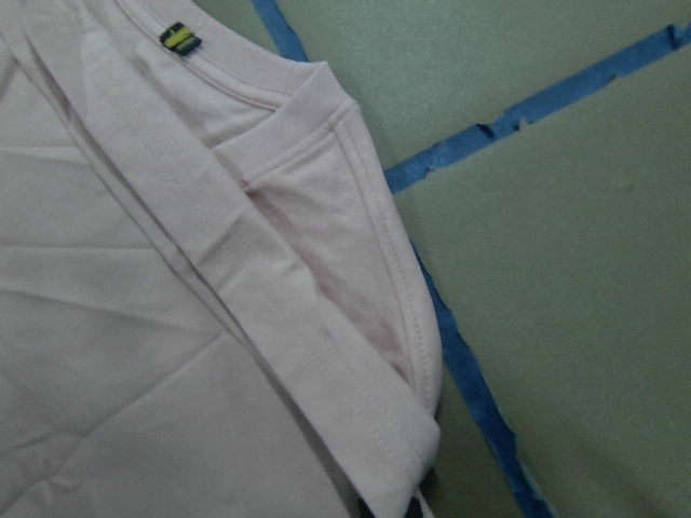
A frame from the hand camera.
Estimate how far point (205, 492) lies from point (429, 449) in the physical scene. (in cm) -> It comes to 7.6 cm.
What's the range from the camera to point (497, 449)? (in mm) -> I'd say 159 mm.
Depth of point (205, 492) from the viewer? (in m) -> Around 0.166 m.
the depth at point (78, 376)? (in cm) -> Roughly 18.1 cm.
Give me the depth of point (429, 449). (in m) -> I'd estimate 0.157 m.
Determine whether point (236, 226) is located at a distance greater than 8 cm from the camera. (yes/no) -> yes
